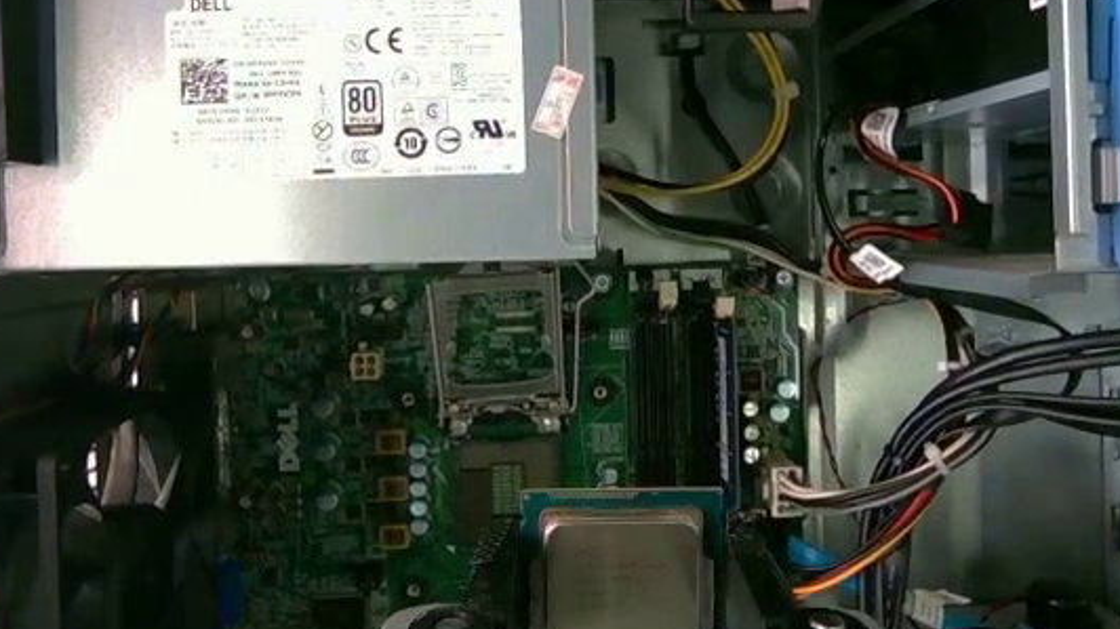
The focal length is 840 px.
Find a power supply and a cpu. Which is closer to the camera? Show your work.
Power supply: at (304, 87), depth ≈ 18.2 cm
Cpu: at (622, 590), depth ≈ 15.2 cm
Depths: 15.2 < 18.2
Closer to the camera: cpu
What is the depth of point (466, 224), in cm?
18.5
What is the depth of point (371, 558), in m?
0.323
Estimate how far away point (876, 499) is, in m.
0.282
